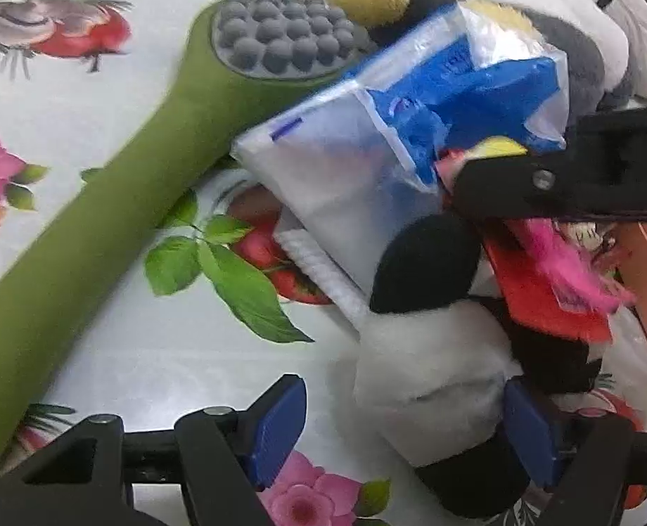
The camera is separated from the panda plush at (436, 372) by 14.8 centimetres.
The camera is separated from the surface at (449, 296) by 15.4 centimetres.
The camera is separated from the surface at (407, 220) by 18.7 centimetres.
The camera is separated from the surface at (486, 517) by 16.9 centimetres.
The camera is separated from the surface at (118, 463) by 8.1 centimetres.
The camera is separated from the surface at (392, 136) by 18.3 centimetres.
